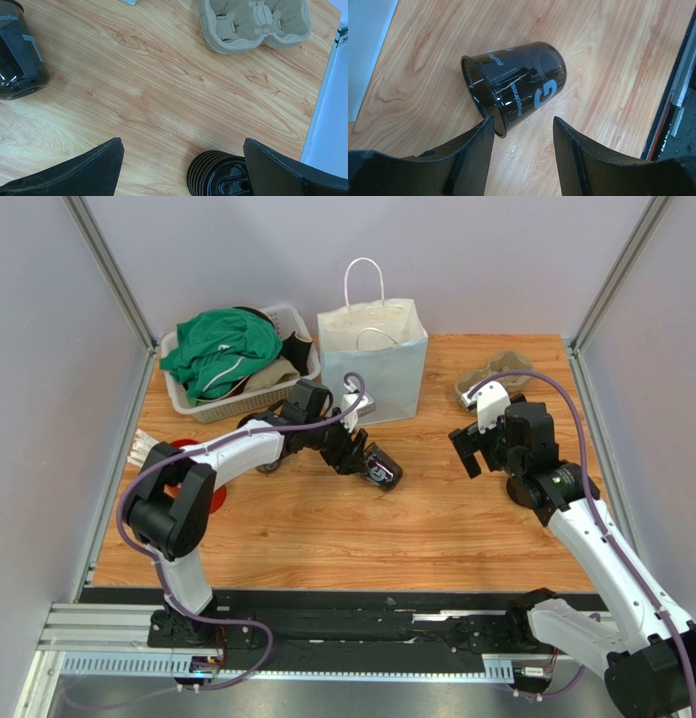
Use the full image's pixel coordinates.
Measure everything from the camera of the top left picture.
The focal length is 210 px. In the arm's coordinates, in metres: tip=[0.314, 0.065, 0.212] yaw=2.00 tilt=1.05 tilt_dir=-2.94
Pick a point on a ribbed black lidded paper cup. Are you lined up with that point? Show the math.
Ribbed black lidded paper cup: at (226, 191)
Going straight down, the gripper lands at: (140, 144)
Error right in the image ≈ 0.107 m
Error up in the image ≈ -0.064 m
Image right, in the arm's axes = (cos(yaw), sin(yaw)) = (cos(2.00), sin(2.00)) = (-0.416, 0.909)
Image up, in the arm's axes = (-sin(yaw), cos(yaw)) = (-0.909, -0.416)
Move = error right × image right + error up × image up = 0.107 × (-0.416, 0.909) + (-0.064) × (-0.909, -0.416) = (0.014, 0.124) m
Goal = tip + move = (0.314, 0.065) + (0.014, 0.124) = (0.328, 0.189) m
Distance to move = √(0.014² + 0.124²) = 0.125 m
Lined up (within 0.02 m)? 0.125 ≥ 0.02, so no
